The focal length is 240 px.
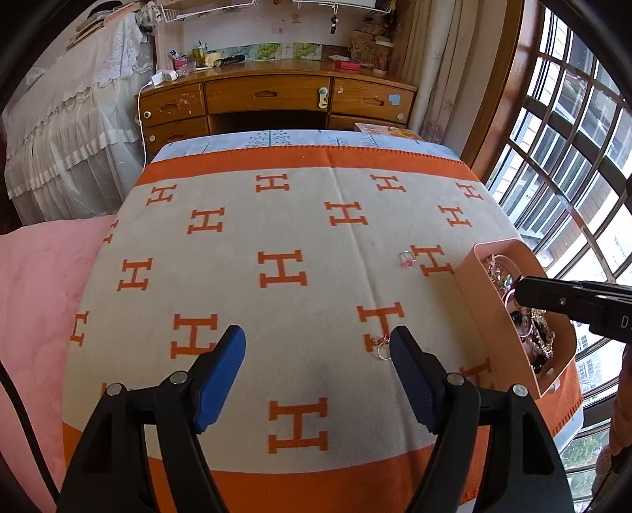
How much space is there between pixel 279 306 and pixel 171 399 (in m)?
0.16

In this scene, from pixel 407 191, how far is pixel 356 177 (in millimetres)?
81

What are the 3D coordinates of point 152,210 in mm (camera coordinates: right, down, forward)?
(-231, -82, 285)

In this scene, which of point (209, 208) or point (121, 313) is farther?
point (209, 208)

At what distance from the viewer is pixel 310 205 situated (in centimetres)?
30.2

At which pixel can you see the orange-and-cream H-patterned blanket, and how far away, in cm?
[276, 220], 28.2 cm

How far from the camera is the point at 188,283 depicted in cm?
22.4

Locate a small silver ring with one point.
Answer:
[382, 351]

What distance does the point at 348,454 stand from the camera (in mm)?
146

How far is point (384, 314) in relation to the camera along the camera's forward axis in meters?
0.22

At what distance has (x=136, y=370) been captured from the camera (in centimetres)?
16.6

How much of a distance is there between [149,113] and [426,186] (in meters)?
1.09

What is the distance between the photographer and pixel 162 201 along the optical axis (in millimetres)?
296

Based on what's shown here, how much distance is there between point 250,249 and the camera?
0.25 meters

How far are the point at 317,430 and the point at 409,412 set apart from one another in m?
0.08

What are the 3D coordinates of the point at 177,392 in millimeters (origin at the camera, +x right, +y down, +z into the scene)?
(-47, 43, 66)

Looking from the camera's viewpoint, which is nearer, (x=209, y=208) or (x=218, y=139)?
(x=209, y=208)

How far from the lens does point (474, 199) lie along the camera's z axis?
0.35 metres

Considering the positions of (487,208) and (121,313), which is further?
(487,208)
